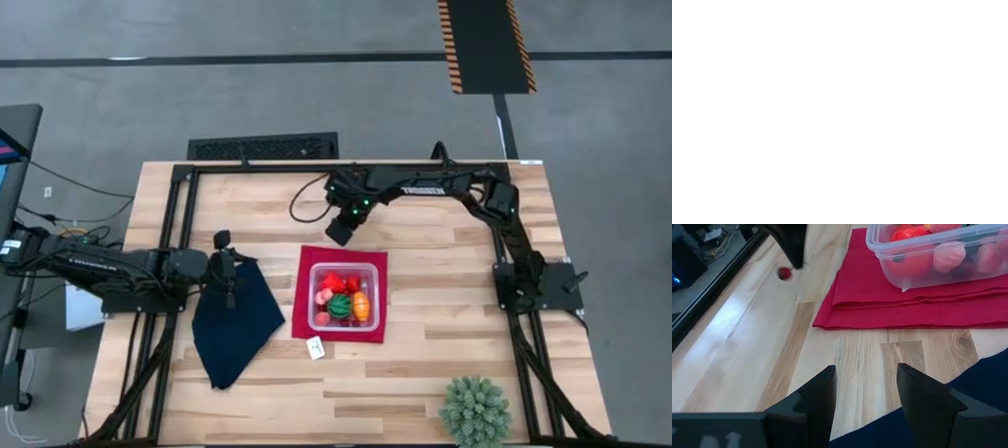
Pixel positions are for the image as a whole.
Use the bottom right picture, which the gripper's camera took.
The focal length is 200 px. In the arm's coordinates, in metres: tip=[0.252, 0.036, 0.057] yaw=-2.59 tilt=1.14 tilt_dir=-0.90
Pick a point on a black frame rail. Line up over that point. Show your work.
Black frame rail: at (695, 313)
Going straight down, the gripper lands at: (882, 422)
Error right in the picture: about -0.301 m
Error up in the picture: about 0.213 m
Picture right, in the arm's axes = (cos(yaw), sin(yaw)) = (cos(-2.59), sin(-2.59)) = (-0.852, -0.524)
Picture up, in the arm's axes = (-sin(yaw), cos(yaw)) = (0.524, -0.852)
Move = error right * picture right + error up * picture up = -0.301 * (-0.852, -0.524) + 0.213 * (0.524, -0.852) = (0.368, -0.024) m
Target = tip + move = (0.252, 0.036) + (0.368, -0.024) = (0.620, 0.012) m
Length of the move = sqrt(0.368^2 + (-0.024)^2) = 0.369 m
Lined up before moving (within 0.02 m)? 0.369 >= 0.02, so no
